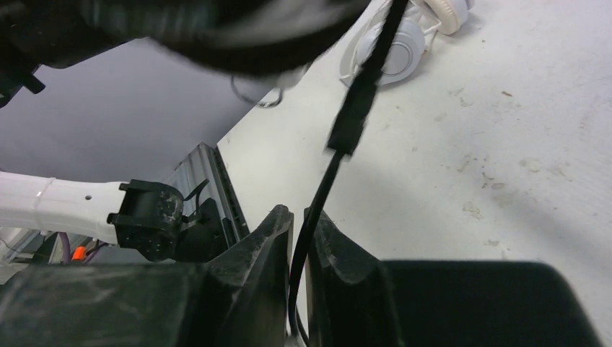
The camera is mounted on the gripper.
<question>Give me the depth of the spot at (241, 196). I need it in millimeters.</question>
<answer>Approximately 518 mm.</answer>
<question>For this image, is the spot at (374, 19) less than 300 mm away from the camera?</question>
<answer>Nope.</answer>
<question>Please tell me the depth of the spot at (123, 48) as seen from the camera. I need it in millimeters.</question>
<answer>Approximately 545 mm.</answer>
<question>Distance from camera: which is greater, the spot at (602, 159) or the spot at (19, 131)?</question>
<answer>The spot at (19, 131).</answer>
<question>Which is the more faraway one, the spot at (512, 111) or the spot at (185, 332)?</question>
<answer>The spot at (512, 111).</answer>
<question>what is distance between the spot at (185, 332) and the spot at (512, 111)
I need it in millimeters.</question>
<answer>Approximately 373 mm.</answer>
